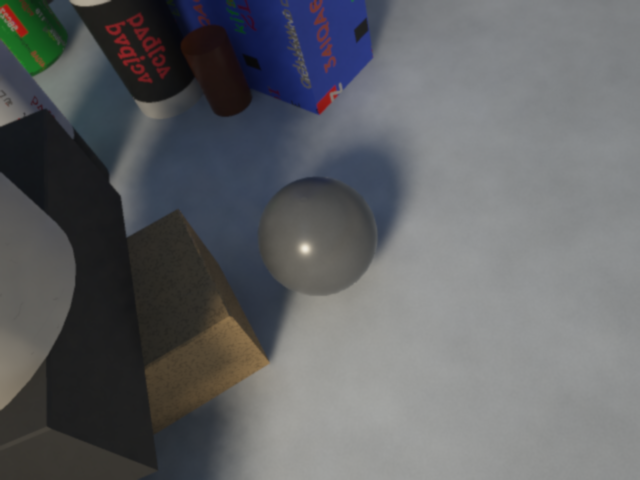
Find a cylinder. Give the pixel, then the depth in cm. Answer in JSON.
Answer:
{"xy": [217, 70], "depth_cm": 32.0}

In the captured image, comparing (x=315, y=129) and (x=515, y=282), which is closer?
(x=515, y=282)

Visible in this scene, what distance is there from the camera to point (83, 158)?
0.222 m

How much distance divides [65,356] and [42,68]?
0.368 m

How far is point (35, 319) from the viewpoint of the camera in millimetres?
133

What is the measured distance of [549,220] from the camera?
0.255 metres

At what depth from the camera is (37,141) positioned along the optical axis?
0.631 ft

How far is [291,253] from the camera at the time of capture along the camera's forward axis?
21.9 cm

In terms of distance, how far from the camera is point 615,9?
1.076 feet

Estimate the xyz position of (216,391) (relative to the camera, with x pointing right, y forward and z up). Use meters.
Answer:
(-0.048, 0.236, -0.070)

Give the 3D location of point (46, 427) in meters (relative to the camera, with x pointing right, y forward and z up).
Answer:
(-0.068, 0.127, -0.046)

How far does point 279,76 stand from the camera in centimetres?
32.5

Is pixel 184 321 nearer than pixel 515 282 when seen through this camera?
Yes

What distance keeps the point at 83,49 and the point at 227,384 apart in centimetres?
34.6

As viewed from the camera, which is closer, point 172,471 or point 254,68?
point 172,471

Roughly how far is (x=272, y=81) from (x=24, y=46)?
223 mm

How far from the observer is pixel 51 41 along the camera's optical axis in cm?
42.4

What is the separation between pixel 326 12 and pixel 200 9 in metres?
0.086
